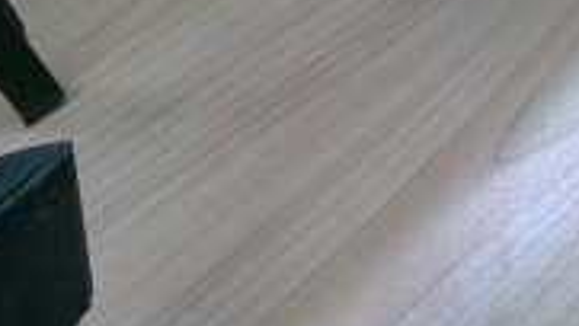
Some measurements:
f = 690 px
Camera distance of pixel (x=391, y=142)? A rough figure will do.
Around 6 inches
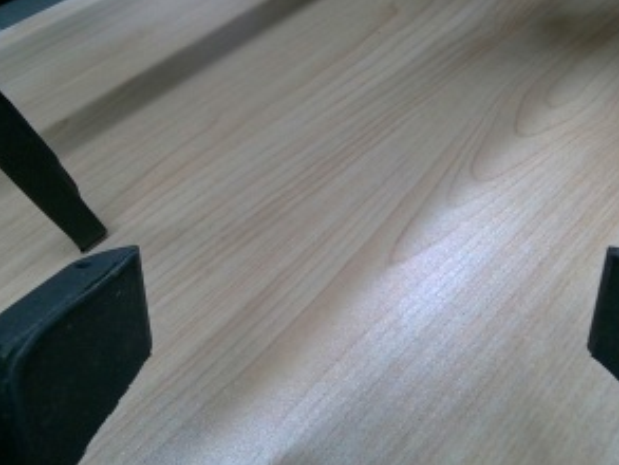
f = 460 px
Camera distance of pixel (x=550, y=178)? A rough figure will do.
Around 6 inches
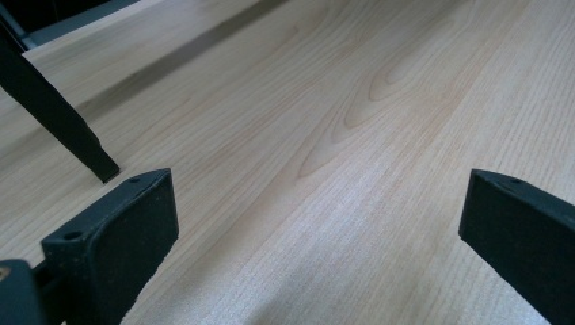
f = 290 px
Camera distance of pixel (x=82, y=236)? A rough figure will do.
Around 2 inches
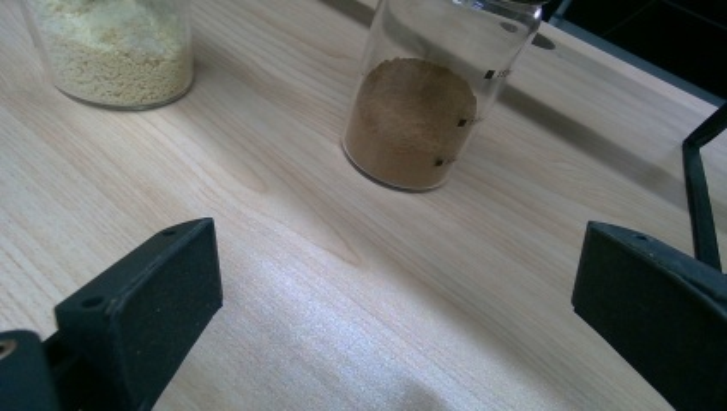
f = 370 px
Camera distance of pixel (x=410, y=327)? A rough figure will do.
Around 5 inches
